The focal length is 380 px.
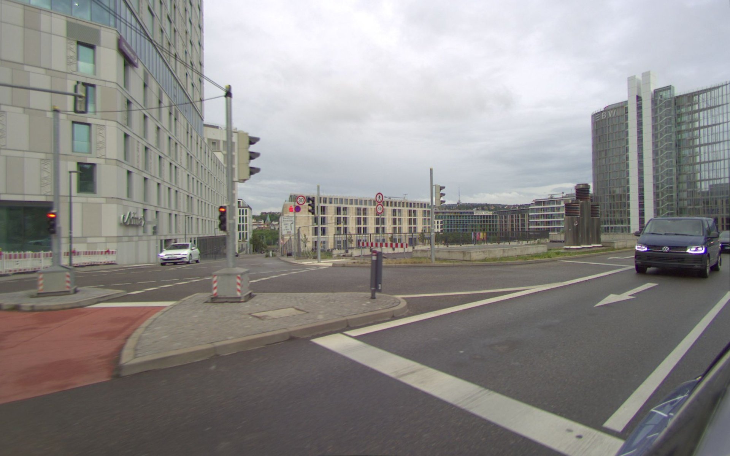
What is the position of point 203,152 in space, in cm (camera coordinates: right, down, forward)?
(-2745, -1195, 6639)

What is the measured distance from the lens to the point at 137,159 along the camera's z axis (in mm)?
33704

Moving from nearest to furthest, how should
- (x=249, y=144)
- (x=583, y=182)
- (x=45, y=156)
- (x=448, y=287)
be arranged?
(x=249, y=144) → (x=448, y=287) → (x=583, y=182) → (x=45, y=156)

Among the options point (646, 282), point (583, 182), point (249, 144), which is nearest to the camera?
point (249, 144)

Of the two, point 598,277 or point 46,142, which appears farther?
point 46,142

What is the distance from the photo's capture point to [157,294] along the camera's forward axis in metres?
8.98

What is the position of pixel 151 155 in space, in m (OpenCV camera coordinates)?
(-20.76, -6.52, 37.54)

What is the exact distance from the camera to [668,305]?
7.36m

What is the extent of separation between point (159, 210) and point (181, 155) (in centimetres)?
1222

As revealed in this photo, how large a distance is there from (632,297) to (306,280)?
8.27 m

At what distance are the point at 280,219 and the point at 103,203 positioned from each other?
13.3m

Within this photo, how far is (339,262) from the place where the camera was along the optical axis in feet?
64.6

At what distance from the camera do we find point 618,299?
7.99 m

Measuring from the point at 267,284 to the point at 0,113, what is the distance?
2724cm

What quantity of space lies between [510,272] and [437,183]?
5.03m

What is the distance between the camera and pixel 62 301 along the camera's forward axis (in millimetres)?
7484

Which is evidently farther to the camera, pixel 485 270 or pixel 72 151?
pixel 72 151

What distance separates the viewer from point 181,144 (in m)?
49.7

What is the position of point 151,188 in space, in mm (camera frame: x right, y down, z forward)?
(-20656, -3349, 37320)

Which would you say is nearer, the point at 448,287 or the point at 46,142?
the point at 448,287

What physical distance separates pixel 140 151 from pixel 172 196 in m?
11.4

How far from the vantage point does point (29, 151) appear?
85.2ft

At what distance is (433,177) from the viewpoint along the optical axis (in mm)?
16257
